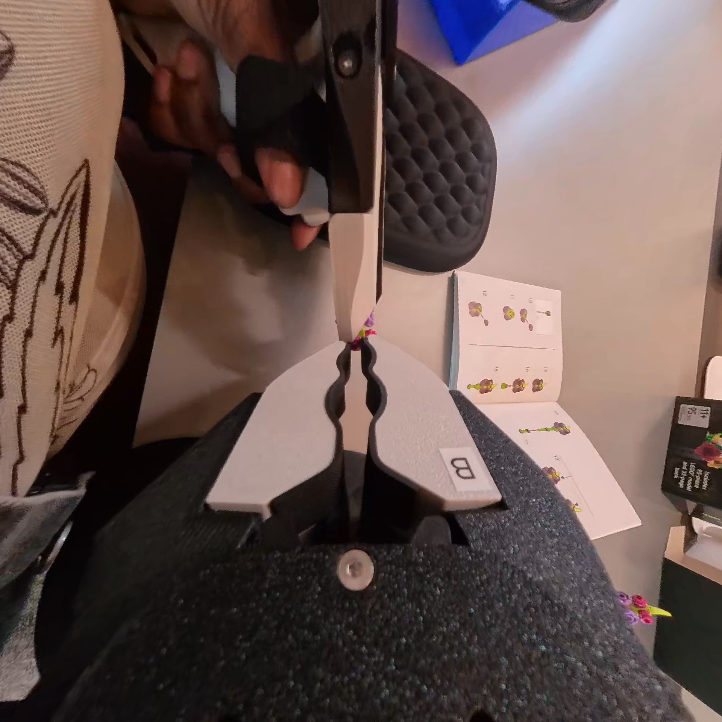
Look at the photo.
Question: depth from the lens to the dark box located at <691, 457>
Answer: 0.330 m.

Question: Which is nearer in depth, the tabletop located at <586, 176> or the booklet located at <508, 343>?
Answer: The booklet.

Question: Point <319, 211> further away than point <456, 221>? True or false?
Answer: False.

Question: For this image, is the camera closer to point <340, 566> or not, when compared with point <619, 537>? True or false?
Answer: True.

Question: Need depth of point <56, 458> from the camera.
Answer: 0.168 m.

